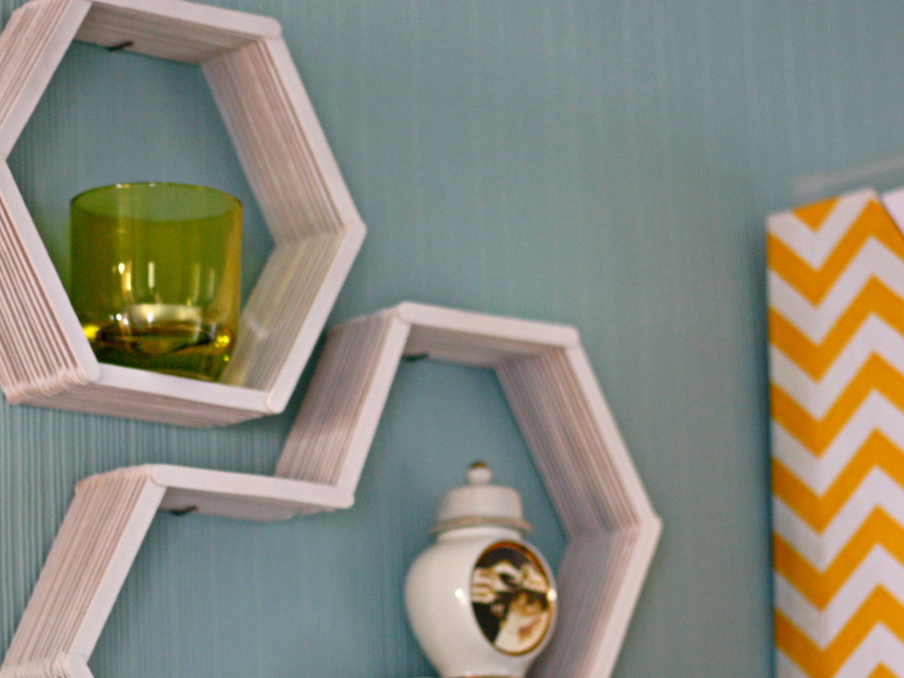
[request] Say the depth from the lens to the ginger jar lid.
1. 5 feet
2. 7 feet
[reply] 1
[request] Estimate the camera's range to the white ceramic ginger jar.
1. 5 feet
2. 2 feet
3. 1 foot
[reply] 1
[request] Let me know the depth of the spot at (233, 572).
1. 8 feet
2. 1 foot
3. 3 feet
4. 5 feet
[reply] 4
